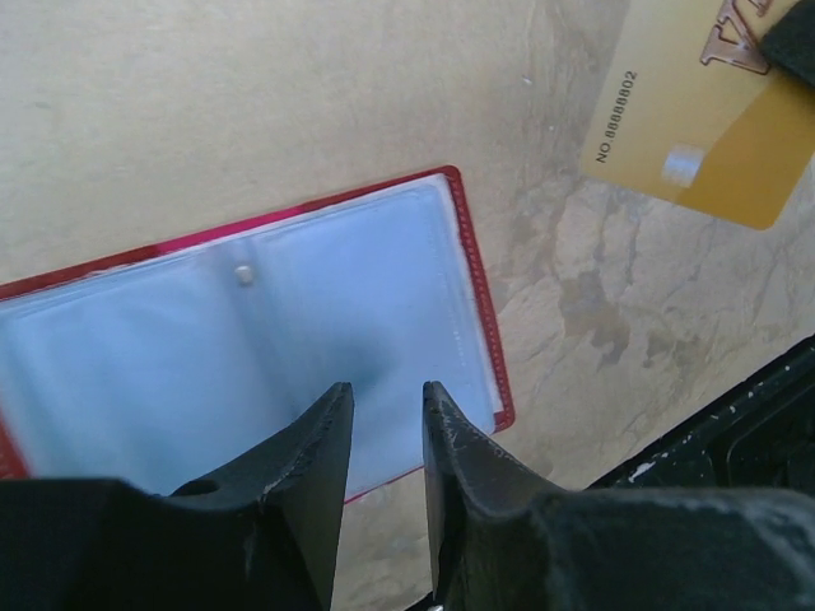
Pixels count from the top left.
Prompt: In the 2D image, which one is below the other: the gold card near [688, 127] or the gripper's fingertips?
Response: the gripper's fingertips

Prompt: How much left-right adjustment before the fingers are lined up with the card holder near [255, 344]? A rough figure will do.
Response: left by 0.04m

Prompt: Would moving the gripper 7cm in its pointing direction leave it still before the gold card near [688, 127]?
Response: nope

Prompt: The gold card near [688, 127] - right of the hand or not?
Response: yep

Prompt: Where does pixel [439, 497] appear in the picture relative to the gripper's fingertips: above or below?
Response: below

